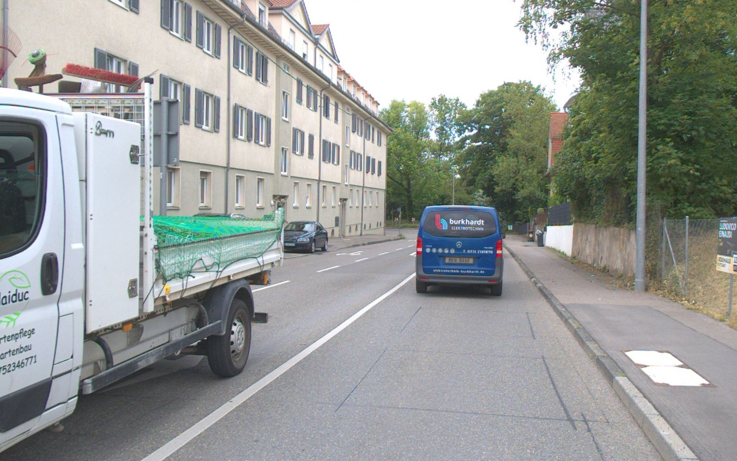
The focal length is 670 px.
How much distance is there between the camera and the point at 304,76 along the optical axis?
133 ft

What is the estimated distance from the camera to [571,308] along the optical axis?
37.4 feet

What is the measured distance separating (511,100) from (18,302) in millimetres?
63099

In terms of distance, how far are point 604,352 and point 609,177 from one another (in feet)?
46.8

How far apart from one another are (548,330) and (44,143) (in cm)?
775

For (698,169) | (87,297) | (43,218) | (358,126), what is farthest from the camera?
(358,126)

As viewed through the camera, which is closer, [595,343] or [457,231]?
[595,343]

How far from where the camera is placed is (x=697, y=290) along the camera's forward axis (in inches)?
497

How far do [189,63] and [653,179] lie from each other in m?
16.9

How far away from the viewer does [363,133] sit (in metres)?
60.4

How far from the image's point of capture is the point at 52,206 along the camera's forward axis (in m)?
3.74

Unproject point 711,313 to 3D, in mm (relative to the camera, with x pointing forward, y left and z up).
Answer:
(11046, -5646, -1295)

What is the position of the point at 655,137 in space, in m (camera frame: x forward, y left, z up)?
(15.76, -6.76, 2.10)

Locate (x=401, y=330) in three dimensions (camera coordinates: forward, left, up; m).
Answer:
(9.48, -0.46, -1.34)

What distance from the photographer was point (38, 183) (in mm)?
4019

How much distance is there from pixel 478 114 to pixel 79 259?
7450 cm

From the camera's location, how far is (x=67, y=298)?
3.87m

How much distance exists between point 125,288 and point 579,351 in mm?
5690

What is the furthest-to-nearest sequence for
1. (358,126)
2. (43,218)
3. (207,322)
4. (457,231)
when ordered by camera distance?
(358,126), (457,231), (207,322), (43,218)

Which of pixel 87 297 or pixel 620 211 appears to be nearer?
pixel 87 297

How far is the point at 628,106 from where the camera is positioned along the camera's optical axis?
16.2 metres

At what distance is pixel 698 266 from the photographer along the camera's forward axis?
15042 millimetres

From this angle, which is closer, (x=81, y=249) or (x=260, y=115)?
(x=81, y=249)
